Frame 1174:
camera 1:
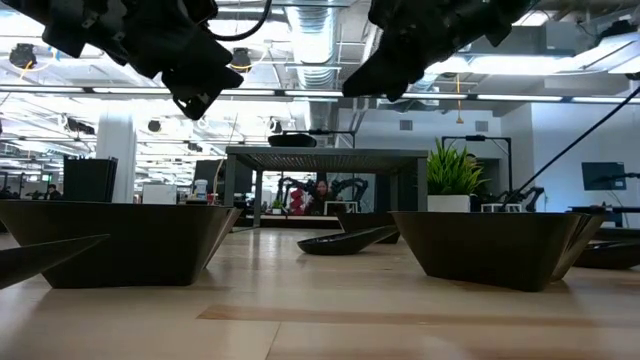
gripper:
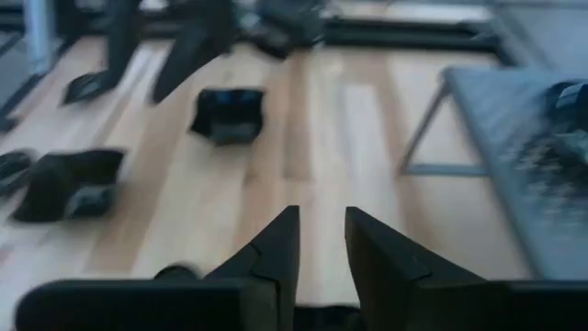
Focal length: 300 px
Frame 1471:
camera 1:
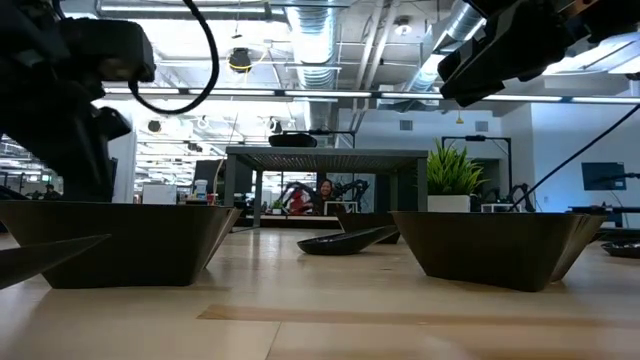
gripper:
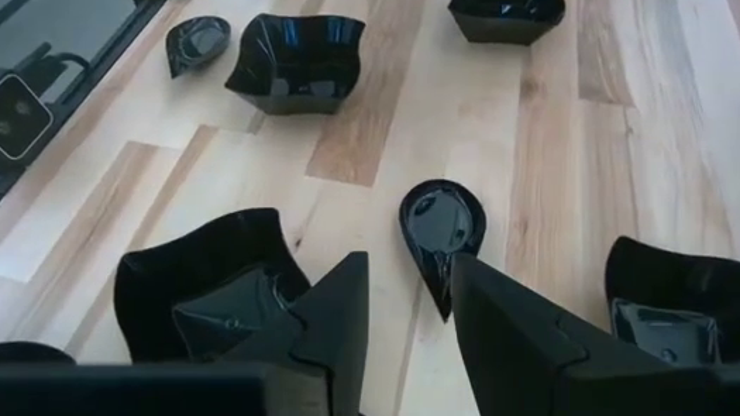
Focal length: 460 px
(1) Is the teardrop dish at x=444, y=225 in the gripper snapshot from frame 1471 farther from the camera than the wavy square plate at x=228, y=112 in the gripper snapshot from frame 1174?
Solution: nope
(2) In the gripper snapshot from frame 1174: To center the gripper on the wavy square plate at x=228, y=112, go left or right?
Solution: left
